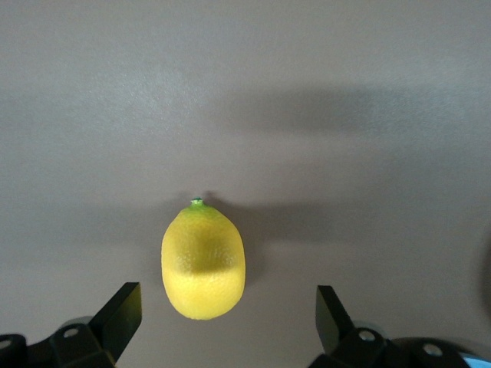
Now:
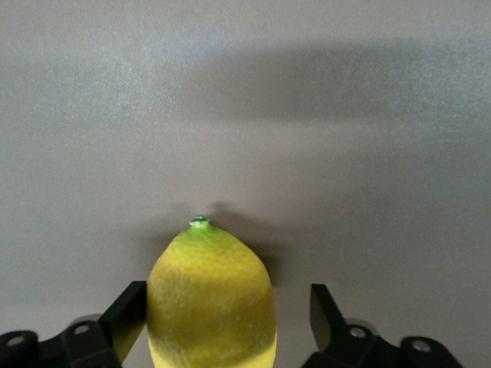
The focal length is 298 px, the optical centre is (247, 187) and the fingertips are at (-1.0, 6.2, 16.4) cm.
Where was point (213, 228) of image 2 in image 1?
[205, 204]
